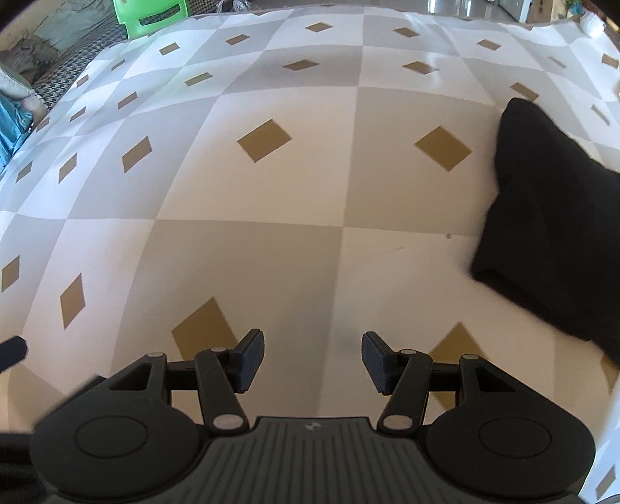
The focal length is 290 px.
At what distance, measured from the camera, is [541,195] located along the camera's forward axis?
171 millimetres

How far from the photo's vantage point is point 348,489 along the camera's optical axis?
0.037 m

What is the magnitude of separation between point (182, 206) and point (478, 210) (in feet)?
0.823

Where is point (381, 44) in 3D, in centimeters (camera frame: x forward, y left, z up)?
(36.1, -11.5, 37.4)

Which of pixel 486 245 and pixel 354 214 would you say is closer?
pixel 486 245

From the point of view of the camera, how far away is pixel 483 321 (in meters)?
0.165

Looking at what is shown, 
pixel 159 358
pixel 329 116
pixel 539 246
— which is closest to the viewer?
pixel 159 358

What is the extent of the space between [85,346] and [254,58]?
0.474 meters

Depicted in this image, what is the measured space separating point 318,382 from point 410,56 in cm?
44.9

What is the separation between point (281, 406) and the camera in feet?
0.545

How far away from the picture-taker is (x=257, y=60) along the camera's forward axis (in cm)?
37.5

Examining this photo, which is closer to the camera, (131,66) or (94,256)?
(94,256)

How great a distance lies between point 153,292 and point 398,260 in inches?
7.46

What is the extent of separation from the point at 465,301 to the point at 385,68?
1.044 feet

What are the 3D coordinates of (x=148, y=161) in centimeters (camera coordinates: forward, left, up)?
(27.5, 18.5, 12.3)

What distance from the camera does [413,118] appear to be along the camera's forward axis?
0.245 metres

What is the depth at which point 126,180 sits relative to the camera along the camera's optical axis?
0.882 feet

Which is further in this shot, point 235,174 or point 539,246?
point 235,174

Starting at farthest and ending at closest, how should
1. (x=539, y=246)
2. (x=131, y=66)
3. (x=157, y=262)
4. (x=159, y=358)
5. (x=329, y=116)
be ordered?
(x=131, y=66)
(x=329, y=116)
(x=157, y=262)
(x=539, y=246)
(x=159, y=358)

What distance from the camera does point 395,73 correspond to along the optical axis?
29.8 cm

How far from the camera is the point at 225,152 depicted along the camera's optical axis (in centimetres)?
25.7

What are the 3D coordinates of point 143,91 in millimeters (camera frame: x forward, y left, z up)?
(403, 321, 339)
